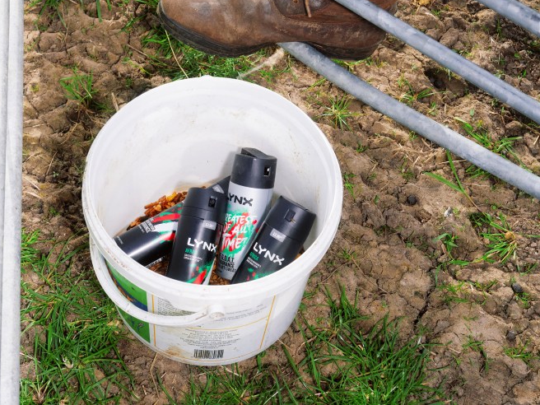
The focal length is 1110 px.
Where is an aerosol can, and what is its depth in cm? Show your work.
Position in the image: (245, 207)
Opposite edges: (225, 277), (259, 151)
Span in the image = √((259 - 225)² + (277 - 151)²) = 131 px
Real span ≈ 15.3 cm
Depth = focal length · real span / span in the image = 1110 · 15.3 / 131 = 129.6 cm
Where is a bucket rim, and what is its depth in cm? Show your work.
Position in the image: (218, 290)
Opposite edges: (85, 209), (340, 207)
Span in the image = √((340 - 85)² + (209 - 207)²) = 255 px
Real span ≈ 26.6 cm
Depth = focal length · real span / span in the image = 1110 · 26.6 / 255 = 115.8 cm
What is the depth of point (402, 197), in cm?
139.6
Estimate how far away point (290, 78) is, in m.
1.481
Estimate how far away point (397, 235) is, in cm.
137.2
